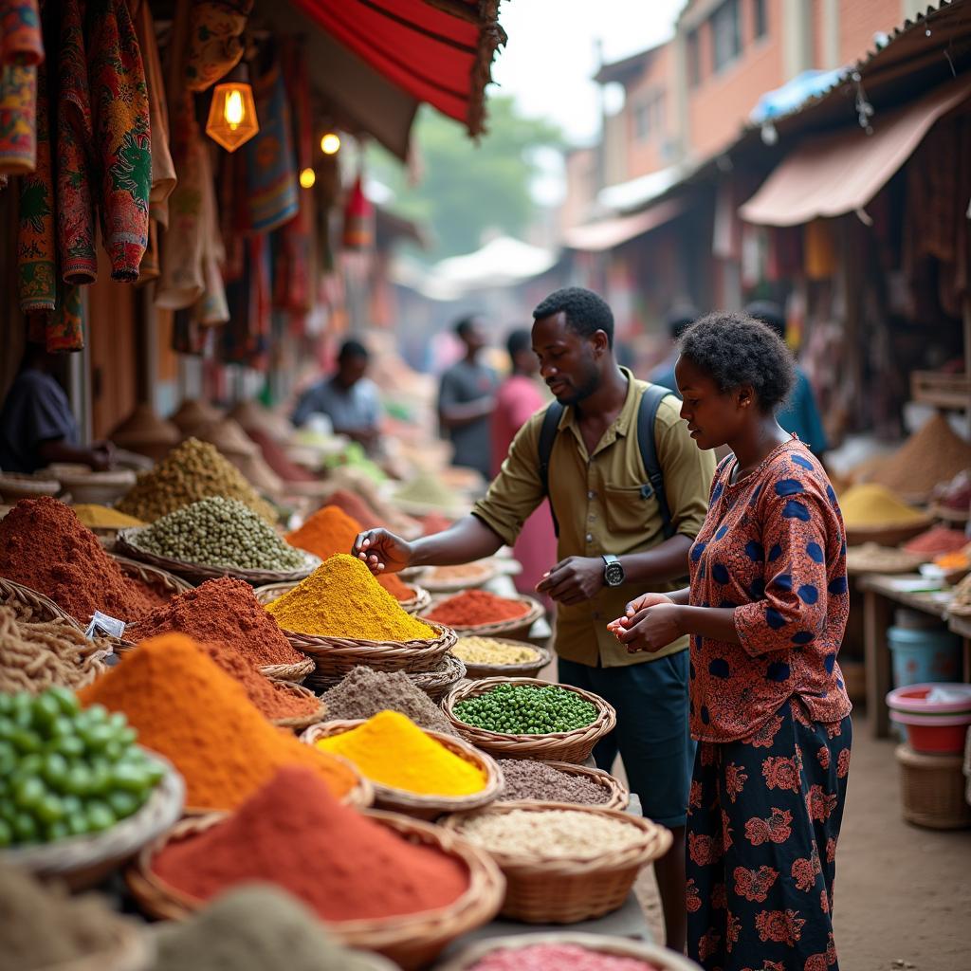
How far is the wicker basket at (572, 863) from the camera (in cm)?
171.3
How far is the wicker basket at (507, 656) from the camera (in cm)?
296.7
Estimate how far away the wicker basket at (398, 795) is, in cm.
182.9
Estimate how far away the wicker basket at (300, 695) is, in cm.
213.9
